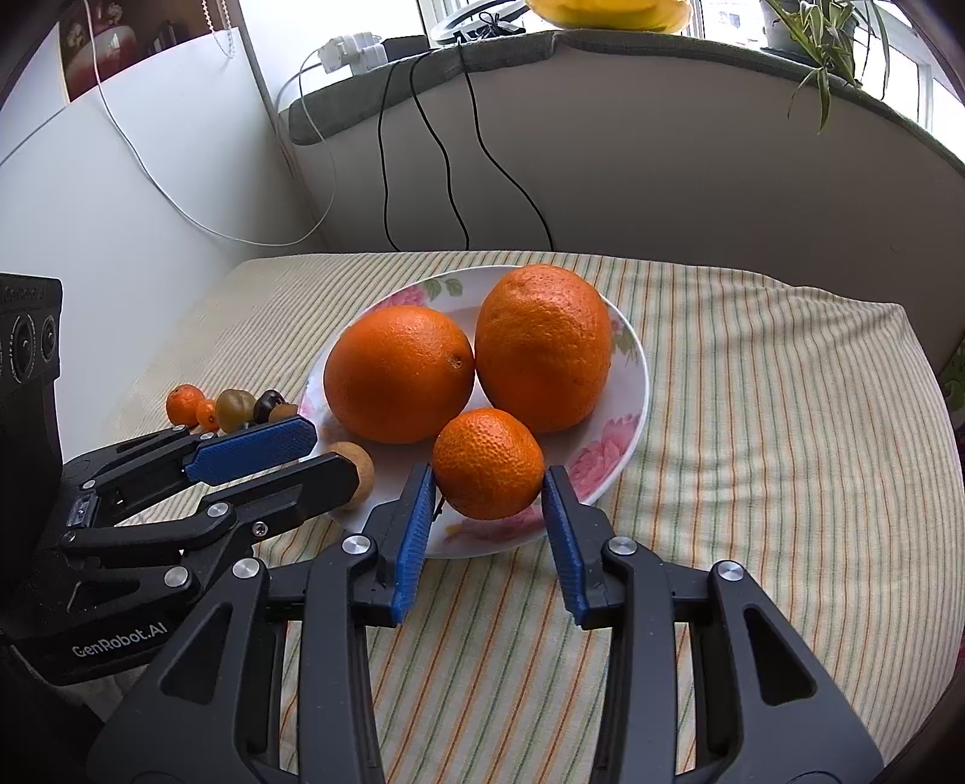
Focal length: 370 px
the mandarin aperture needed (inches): 1.4
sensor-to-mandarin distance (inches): 4.2
